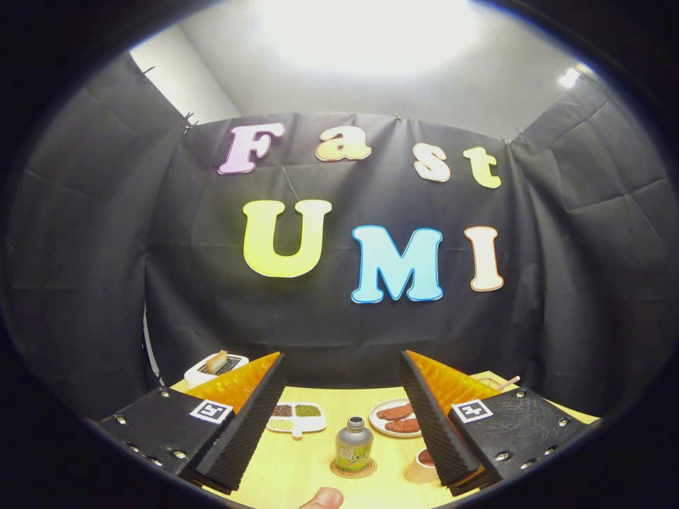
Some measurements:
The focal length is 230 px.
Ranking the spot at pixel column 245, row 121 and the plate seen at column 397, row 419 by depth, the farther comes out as the spot at pixel column 245, row 121.
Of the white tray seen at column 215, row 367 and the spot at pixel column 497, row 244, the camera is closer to the white tray seen at column 215, row 367.
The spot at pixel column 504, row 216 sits 869 millimetres from the camera.
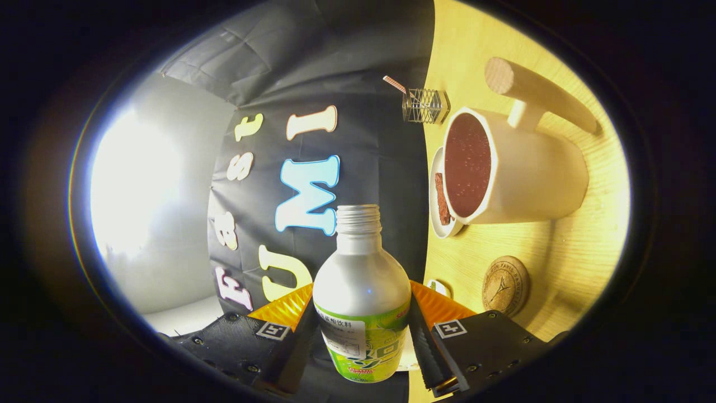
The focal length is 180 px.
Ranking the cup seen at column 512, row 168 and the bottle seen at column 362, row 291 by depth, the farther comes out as the bottle.
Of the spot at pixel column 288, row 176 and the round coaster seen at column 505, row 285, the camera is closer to the round coaster seen at column 505, row 285.
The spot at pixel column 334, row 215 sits 686 millimetres from the camera.
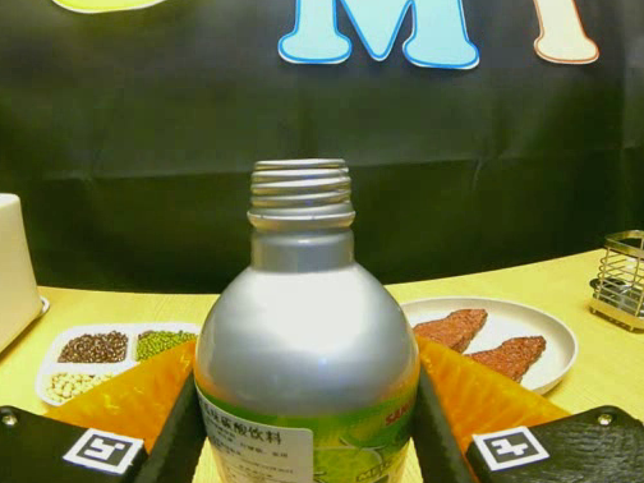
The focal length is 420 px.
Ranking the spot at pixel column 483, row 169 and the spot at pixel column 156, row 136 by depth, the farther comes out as the spot at pixel column 483, row 169.
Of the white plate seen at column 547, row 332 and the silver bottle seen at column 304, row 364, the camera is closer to the silver bottle.
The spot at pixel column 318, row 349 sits 96 millimetres from the camera.
